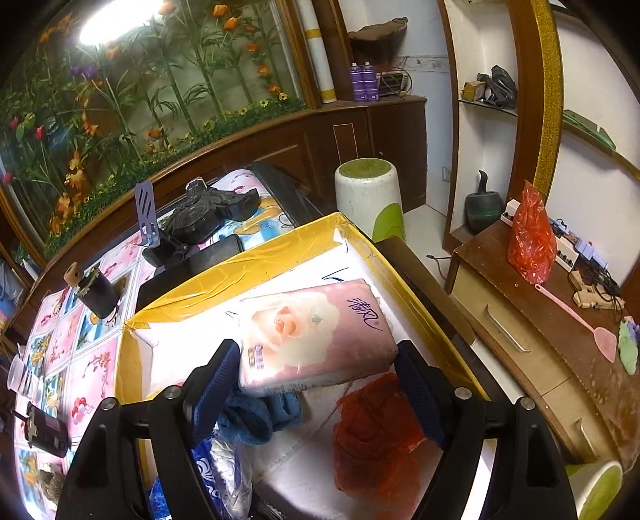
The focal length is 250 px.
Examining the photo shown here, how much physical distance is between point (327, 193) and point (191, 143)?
797mm

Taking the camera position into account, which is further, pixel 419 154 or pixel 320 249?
pixel 419 154

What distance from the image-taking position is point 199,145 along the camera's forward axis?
95.9cm

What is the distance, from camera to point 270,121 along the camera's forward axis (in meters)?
1.00

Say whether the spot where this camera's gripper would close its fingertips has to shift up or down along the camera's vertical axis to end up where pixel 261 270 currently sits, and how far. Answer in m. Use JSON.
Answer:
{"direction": "up", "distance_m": 0.041}

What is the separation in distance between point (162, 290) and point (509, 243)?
96.5 centimetres

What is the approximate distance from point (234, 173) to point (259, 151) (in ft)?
2.36

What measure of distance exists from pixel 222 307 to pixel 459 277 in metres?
0.85

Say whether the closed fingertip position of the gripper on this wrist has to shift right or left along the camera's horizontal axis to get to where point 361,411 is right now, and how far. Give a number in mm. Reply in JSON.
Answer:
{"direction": "right", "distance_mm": 21}

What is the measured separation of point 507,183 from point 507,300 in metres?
0.60

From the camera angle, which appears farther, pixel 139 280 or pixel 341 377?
pixel 139 280

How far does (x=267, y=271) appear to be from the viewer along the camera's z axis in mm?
204

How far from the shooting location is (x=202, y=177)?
1017 mm

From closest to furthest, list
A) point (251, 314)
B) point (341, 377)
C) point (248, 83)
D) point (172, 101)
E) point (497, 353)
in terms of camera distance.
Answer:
point (341, 377)
point (251, 314)
point (497, 353)
point (172, 101)
point (248, 83)

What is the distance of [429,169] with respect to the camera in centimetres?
132.8

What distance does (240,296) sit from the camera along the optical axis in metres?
0.21

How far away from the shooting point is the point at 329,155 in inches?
47.95

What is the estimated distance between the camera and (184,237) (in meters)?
0.31

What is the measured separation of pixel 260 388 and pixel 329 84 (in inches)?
58.59

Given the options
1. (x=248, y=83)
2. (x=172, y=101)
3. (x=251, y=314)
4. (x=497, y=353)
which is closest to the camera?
(x=251, y=314)

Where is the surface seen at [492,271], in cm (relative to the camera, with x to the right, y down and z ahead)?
(58.6, -1.6, 66.5)

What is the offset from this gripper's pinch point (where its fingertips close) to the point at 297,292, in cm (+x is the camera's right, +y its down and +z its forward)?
(-1.1, -2.7, 0.7)

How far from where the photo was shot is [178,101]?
2.657ft

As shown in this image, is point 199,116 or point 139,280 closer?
point 139,280

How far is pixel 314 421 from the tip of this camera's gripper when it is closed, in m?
0.05

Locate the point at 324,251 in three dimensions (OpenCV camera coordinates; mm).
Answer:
(7, -21, 207)

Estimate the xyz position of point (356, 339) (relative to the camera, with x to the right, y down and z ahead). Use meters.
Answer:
(0.019, 0.031, 0.115)
